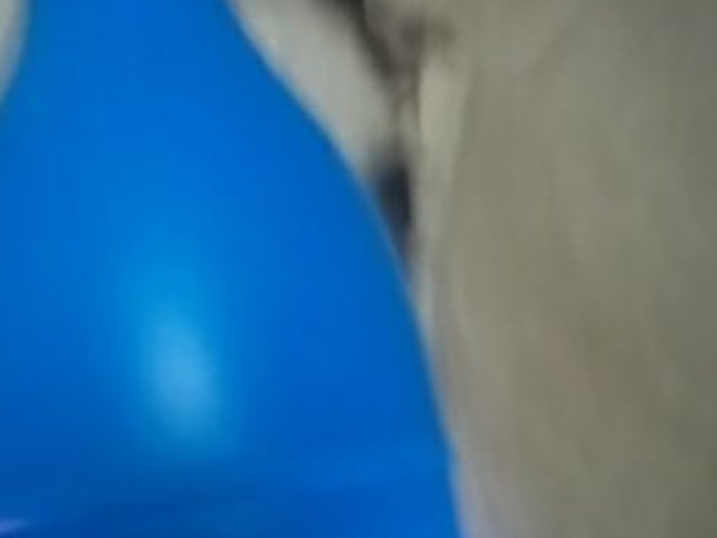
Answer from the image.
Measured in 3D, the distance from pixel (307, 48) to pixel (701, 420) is 51 mm.
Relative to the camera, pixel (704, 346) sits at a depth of 90 mm.
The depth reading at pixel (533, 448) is 86 mm.
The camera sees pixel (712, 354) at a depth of 90 mm.
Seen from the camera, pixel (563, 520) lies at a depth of 86 mm.
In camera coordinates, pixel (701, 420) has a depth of 89 mm.
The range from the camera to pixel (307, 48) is 88 mm.
